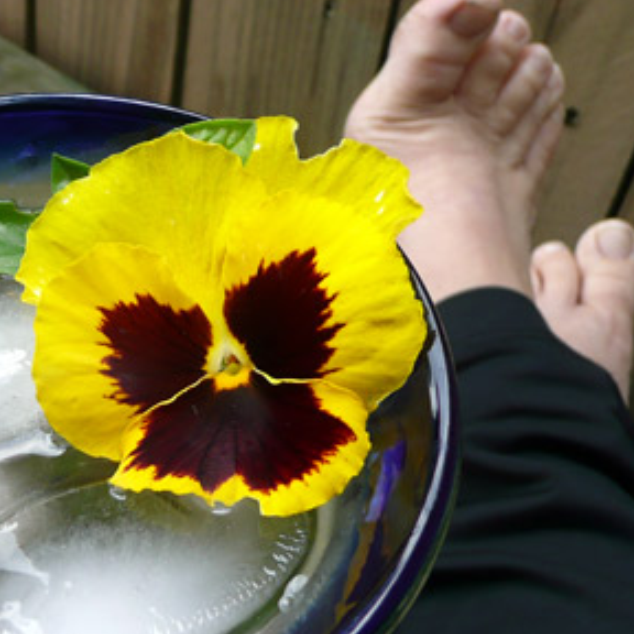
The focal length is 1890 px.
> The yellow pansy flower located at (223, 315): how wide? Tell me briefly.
Something like 5.5 cm.
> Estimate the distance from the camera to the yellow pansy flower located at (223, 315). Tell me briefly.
27.2 cm.
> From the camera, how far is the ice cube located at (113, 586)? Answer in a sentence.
It's about 28.1 cm away.
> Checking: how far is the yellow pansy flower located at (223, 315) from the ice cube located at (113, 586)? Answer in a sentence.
I'd say 4.3 cm.
